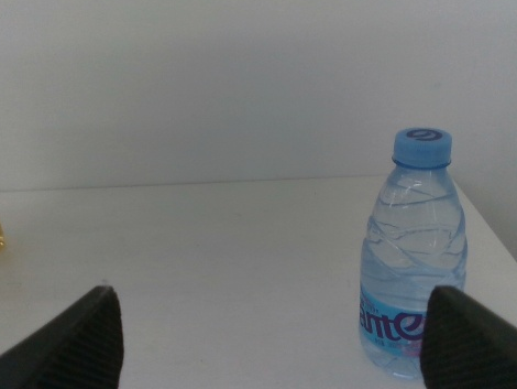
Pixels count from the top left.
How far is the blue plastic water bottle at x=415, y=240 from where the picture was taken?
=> approx. 11.3 inches
